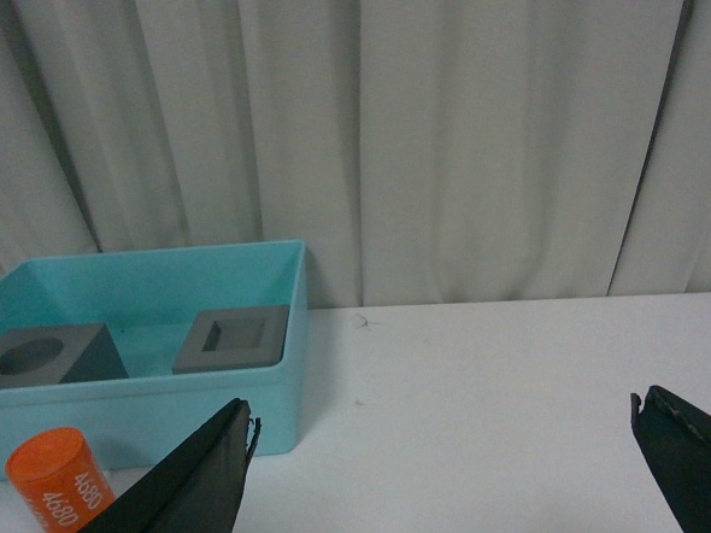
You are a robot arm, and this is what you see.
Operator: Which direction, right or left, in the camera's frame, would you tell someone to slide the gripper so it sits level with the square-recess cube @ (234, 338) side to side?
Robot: Left
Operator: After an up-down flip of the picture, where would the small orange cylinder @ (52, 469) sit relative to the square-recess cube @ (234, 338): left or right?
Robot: Left
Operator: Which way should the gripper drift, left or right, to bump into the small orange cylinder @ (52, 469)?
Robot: Left
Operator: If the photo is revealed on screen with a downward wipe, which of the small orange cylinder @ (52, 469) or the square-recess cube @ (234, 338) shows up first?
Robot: The square-recess cube
